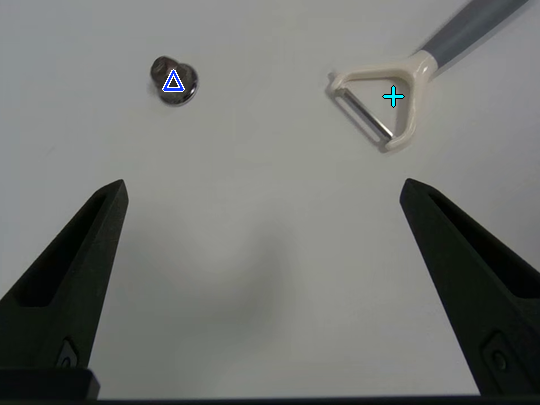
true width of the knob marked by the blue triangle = 1.5 inches
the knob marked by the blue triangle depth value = 10.7 inches
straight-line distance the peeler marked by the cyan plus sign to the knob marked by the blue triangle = 6.2 inches
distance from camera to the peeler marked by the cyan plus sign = 9.8 inches
